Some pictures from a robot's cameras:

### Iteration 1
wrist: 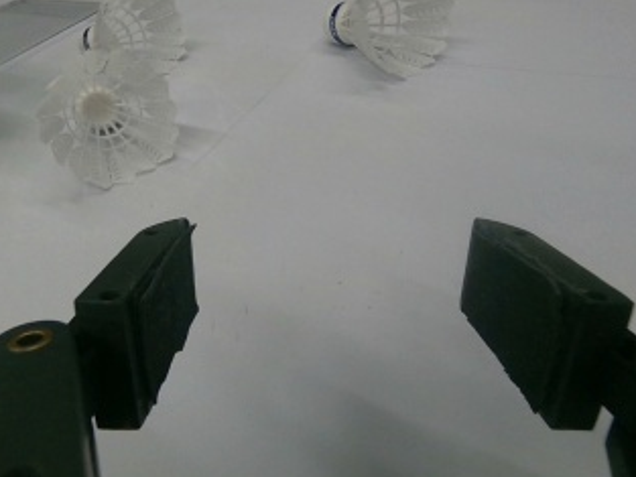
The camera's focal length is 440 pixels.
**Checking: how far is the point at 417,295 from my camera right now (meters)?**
0.157

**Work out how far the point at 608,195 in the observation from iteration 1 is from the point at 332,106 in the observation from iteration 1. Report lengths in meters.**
0.139

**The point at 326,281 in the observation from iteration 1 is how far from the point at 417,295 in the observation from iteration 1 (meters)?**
0.033


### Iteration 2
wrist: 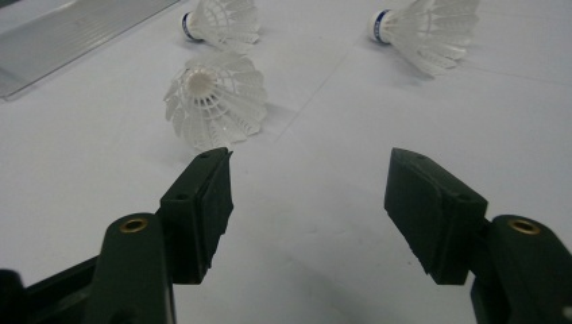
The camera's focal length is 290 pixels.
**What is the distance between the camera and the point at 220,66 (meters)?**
0.175


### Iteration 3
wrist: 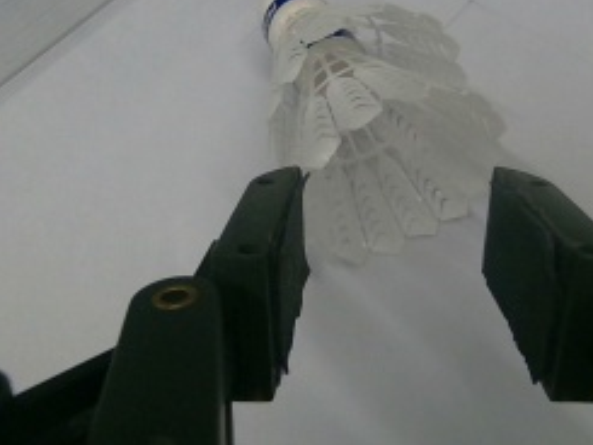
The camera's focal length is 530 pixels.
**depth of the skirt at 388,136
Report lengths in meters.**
0.180

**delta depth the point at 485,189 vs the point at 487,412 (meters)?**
0.024

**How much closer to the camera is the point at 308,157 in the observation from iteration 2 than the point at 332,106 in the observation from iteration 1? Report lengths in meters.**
0.064

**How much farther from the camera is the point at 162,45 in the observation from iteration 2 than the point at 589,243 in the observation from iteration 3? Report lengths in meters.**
0.230


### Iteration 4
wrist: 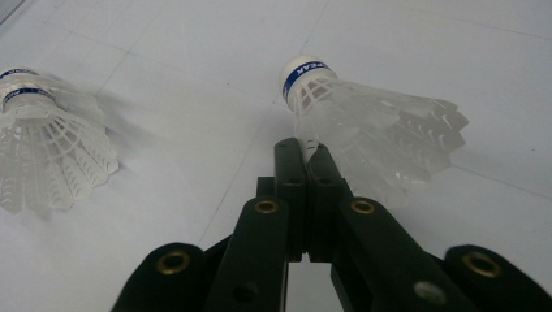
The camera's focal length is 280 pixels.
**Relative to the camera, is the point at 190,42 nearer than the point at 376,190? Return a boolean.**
false

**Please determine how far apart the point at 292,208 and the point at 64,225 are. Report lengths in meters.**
0.155

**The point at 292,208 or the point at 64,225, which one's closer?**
point at 292,208

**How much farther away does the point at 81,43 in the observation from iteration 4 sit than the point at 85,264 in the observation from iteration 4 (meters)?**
0.063


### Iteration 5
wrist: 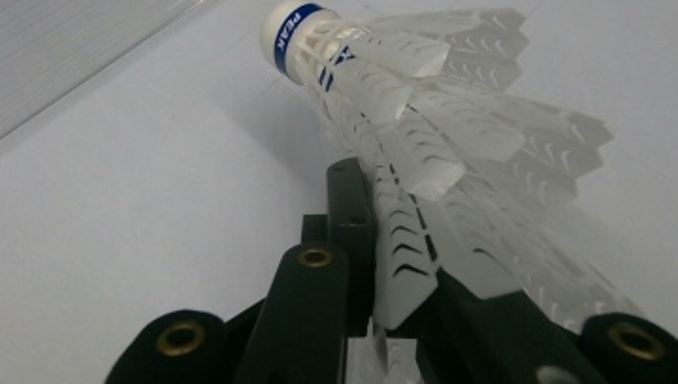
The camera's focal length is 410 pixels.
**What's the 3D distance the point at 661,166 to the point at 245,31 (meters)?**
0.178

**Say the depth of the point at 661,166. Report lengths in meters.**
0.151

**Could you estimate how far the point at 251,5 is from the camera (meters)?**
0.195

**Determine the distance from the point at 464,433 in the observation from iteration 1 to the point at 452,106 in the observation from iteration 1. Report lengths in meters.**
0.170

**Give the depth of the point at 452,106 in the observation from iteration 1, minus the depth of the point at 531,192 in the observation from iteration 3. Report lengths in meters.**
0.148

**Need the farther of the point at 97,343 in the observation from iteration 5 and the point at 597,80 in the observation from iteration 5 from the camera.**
point at 597,80 in the observation from iteration 5

